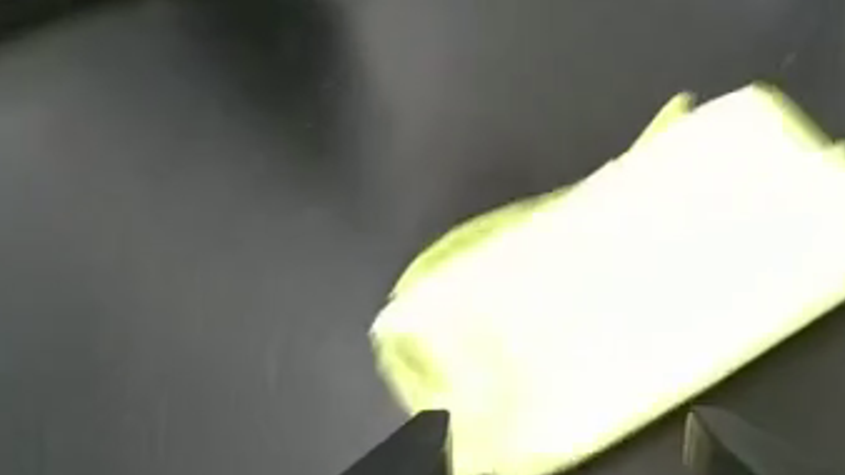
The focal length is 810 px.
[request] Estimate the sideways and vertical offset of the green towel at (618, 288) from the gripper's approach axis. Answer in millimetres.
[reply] right 29; down 31
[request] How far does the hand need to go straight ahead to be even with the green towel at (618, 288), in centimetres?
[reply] 16.2
